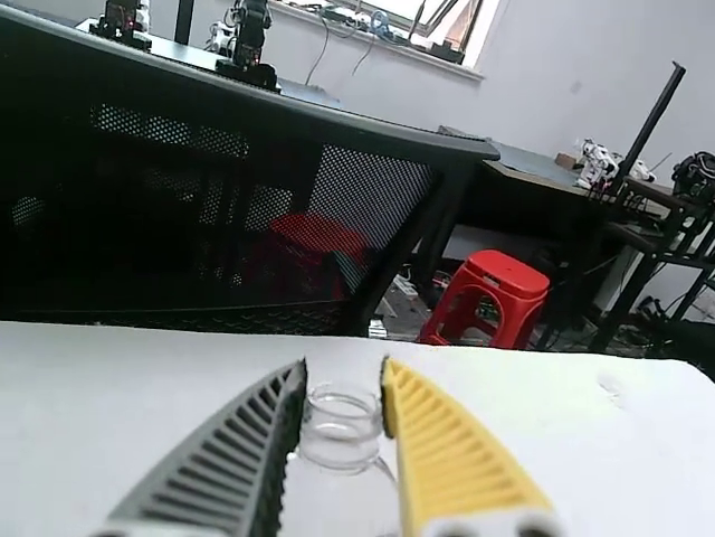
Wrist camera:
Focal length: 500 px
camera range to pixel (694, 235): 182.5 centimetres
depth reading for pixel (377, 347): 47.8 centimetres
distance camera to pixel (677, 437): 48.7 centimetres
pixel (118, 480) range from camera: 28.4 centimetres
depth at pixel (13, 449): 28.2 centimetres
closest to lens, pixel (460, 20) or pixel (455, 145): Pixel (455, 145)
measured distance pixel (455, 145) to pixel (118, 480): 36.9 centimetres
